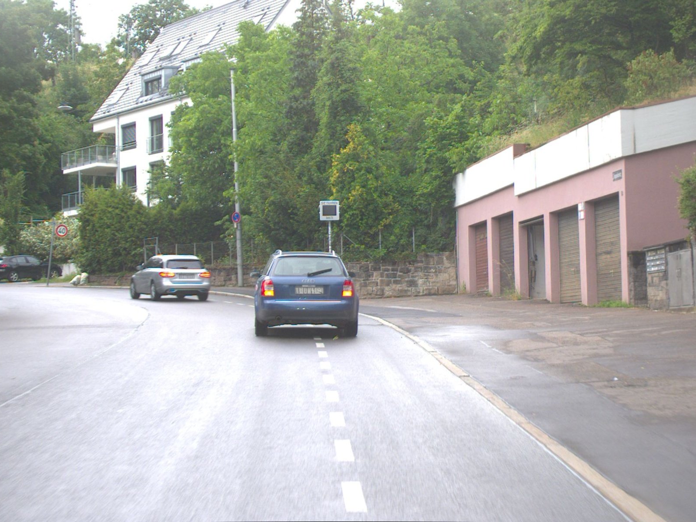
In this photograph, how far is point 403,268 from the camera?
48511 mm

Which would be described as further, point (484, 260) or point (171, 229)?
point (171, 229)

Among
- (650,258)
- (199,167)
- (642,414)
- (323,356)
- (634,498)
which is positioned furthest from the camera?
(199,167)

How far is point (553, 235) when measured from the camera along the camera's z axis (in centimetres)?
4103

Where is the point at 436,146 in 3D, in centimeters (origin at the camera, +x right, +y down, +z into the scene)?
(289, -370, 4859)

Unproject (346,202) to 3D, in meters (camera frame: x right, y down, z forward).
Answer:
(-0.06, -1.91, 48.63)

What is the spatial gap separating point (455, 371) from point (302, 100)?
123 ft

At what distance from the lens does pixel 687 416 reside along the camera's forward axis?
12448mm

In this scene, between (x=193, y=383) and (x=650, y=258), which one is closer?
(x=193, y=383)

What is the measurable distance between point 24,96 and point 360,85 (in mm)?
11132

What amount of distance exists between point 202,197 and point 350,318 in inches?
1838

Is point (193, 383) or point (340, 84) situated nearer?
point (193, 383)

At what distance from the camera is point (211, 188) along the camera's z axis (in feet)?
227

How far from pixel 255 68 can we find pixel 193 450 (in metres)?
59.4

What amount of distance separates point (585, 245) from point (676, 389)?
22.1 m

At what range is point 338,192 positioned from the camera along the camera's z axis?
50.4m

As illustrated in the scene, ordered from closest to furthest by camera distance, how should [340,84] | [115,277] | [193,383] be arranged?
[193,383], [340,84], [115,277]

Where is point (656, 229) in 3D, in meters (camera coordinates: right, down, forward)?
(6.63, -0.68, 32.07)

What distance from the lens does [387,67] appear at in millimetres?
57011

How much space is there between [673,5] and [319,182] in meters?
16.7

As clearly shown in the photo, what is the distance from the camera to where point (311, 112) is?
54987 mm

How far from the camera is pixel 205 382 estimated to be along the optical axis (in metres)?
16.0

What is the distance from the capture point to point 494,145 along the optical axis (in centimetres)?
4632
